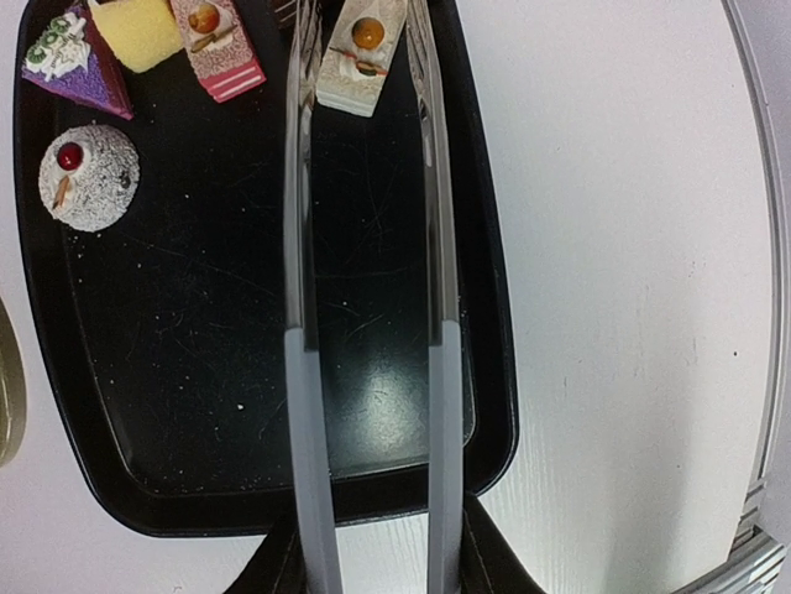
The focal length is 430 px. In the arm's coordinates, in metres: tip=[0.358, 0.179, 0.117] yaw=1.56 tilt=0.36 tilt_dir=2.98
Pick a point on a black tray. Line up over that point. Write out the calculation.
Black tray: pixel (492, 309)
Spot straight below the gripper: (371, 375)
Offset right in the picture ≈ 0.057 m
Offset up in the picture ≈ 0.035 m
Picture right, in the arm's axes = (cos(yaw), sin(yaw)) = (cos(1.56), sin(1.56)) = (0.011, 1.000)
Picture up, in the arm's axes = (-sin(yaw), cos(yaw)) = (-1.000, 0.011)
Move = offset right · picture right + offset up · picture up = 0.057 · (0.011, 1.000) + 0.035 · (-1.000, 0.011) = (-0.034, 0.057) m
New position = tip + move = (0.358, 0.179) + (-0.034, 0.057) = (0.324, 0.236) m
Length of the move = √((-0.034)² + 0.057²) = 0.066 m
Lined up before moving (within 0.02 m)? 0.066 ≥ 0.02, so no
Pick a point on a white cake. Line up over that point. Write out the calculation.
White cake: pixel (359, 55)
Spot straight below the gripper: (371, 375)
Offset right in the picture ≈ -0.004 m
Offset up in the picture ≈ 0.143 m
Picture right, in the arm's axes = (cos(yaw), sin(yaw)) = (cos(1.56), sin(1.56)) = (0.011, 1.000)
Picture up, in the arm's axes = (-sin(yaw), cos(yaw)) = (-1.000, 0.011)
Move = offset right · picture right + offset up · picture up = -0.004 · (0.011, 1.000) + 0.143 · (-1.000, 0.011) = (-0.143, -0.002) m
New position = tip + move = (0.358, 0.179) + (-0.143, -0.002) = (0.215, 0.177) m
Length of the move = √((-0.143)² + (-0.002)²) = 0.143 m
Lined up before moving (within 0.02 m)? 0.143 ≥ 0.02, so no
